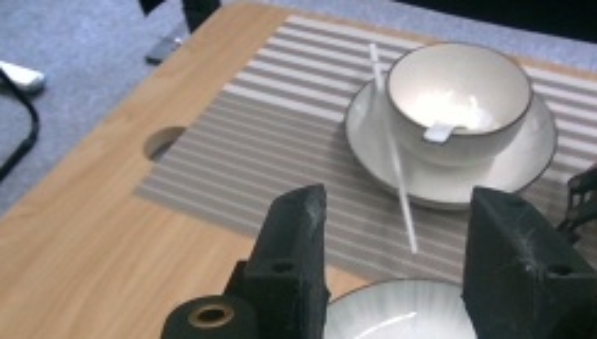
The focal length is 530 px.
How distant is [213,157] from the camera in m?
0.493

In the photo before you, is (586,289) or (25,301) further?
(25,301)

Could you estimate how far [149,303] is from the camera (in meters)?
0.394

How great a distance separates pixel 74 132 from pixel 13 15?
28.85 inches

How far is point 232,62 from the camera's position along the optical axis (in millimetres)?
591

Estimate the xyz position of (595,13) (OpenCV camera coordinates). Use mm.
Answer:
(710, -373, 1232)

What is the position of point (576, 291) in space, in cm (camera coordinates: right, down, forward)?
(3.9, 1.7, 7.0)

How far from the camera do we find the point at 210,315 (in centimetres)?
7.3

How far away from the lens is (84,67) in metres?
1.720

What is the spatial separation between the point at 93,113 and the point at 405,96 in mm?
1303

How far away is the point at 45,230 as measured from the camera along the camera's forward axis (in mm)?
456

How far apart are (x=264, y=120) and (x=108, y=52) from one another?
1.400 m

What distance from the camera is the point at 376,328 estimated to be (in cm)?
33.9

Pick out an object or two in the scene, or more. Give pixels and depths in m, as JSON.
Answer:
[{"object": "white bowl", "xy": [461, 89], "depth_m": 0.453}, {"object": "saucer", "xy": [522, 162], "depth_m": 0.432}, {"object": "white spoon", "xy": [393, 154], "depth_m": 0.418}]

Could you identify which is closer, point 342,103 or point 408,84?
point 408,84

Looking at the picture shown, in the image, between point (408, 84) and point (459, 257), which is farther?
point (408, 84)

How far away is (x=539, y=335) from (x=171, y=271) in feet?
1.209

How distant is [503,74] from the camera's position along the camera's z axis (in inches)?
17.06
